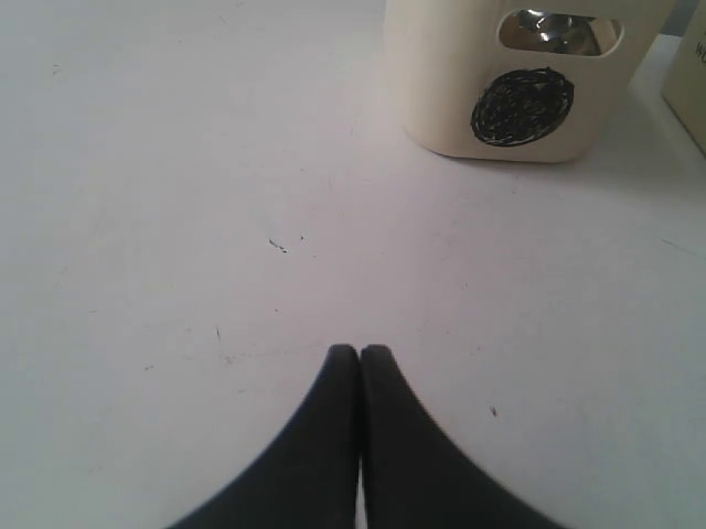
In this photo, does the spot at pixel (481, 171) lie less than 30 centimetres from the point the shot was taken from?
nope
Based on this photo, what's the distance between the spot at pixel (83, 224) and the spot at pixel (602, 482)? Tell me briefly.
Roughly 29.8 centimetres.
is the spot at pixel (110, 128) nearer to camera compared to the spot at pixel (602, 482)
nope
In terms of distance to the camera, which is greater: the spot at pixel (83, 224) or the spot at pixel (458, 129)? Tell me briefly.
The spot at pixel (458, 129), by depth.
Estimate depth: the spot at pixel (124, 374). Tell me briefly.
It's about 24.8 centimetres away.
